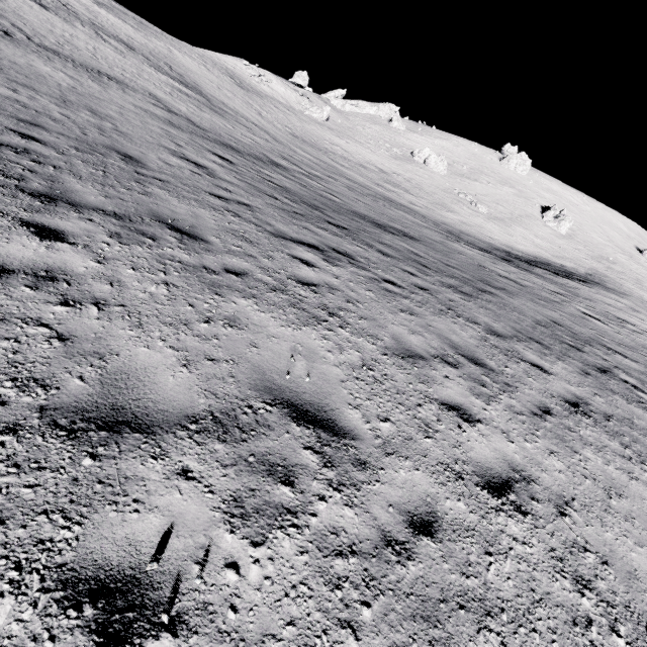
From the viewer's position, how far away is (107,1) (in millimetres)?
43562

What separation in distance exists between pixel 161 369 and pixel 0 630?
5.91 feet

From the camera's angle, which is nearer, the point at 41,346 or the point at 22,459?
the point at 22,459

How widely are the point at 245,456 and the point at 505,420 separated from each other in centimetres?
406

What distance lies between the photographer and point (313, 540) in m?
2.38

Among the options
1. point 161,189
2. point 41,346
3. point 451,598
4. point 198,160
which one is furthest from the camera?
point 198,160

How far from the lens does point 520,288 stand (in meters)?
15.5

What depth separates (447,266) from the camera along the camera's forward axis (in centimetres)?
1307

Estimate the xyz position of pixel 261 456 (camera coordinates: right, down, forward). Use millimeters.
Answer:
(-526, 1124, 2734)

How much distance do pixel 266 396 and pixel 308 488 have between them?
0.98 meters

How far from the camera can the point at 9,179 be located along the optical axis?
4613 millimetres

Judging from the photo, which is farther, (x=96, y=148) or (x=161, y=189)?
(x=96, y=148)

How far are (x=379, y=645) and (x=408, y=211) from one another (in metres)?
29.6

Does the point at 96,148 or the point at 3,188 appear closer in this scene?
the point at 3,188

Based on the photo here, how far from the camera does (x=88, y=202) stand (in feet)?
16.5

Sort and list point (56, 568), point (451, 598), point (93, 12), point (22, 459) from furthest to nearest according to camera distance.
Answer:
point (93, 12), point (451, 598), point (22, 459), point (56, 568)

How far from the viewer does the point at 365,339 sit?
16.6 feet

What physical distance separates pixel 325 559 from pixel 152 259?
13.4ft

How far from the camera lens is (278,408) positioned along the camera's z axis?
3221 millimetres

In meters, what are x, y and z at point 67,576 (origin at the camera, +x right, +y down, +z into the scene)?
(-1.36, 1.34, 1.71)

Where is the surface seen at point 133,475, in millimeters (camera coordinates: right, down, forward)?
(-1299, 1043, 2217)

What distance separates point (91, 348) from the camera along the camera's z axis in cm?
287

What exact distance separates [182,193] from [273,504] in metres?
7.01
